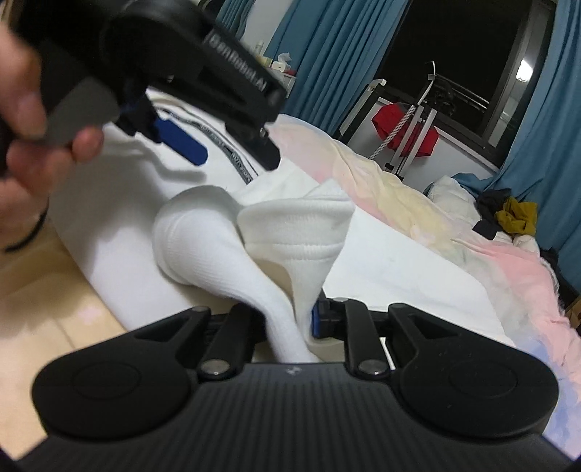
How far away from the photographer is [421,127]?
136.9cm

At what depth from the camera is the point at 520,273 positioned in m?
0.43

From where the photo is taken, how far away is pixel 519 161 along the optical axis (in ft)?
3.68

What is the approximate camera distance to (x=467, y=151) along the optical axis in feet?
4.64

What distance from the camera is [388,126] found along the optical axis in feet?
4.88

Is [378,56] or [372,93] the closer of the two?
[372,93]

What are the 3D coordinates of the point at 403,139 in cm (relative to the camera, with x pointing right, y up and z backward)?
(62.3, 51.6, -143.6)

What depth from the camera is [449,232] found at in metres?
0.50

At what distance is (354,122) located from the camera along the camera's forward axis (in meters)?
1.37

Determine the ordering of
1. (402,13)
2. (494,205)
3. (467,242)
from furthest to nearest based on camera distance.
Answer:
(402,13) > (494,205) > (467,242)

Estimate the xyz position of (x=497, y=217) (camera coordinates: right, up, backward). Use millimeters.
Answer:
(965, 50, -1043)

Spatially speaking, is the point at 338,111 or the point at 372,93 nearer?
the point at 372,93

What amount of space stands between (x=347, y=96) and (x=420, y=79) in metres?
0.57

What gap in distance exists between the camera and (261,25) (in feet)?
5.56

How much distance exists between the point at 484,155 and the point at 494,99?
434mm

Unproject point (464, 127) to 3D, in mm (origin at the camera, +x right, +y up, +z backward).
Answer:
(1122, 669, -1469)

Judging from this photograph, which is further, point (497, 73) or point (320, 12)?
point (320, 12)

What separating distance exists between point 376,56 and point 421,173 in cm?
88.9

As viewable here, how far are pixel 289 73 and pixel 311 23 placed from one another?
482mm

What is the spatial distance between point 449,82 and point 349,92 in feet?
2.45

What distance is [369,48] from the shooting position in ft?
5.10

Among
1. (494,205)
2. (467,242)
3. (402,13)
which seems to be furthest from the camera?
(402,13)

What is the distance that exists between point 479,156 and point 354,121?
84.2 centimetres
